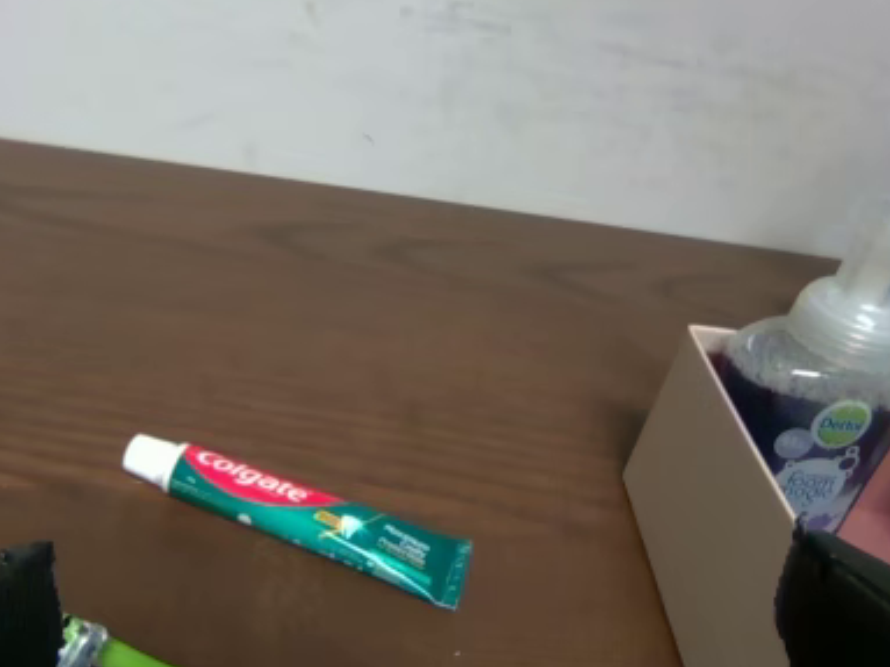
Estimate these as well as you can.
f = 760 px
Relative to the hand, does the bottle at 821,379 fall on the left or right?
[1] right
[2] left

[1]

do i go right to grab the tube at 331,526?
[1] No
[2] Yes

[1]

Does the TCP fall short of the tube at 331,526 after 10 in along its heading?
[1] No
[2] Yes

[1]

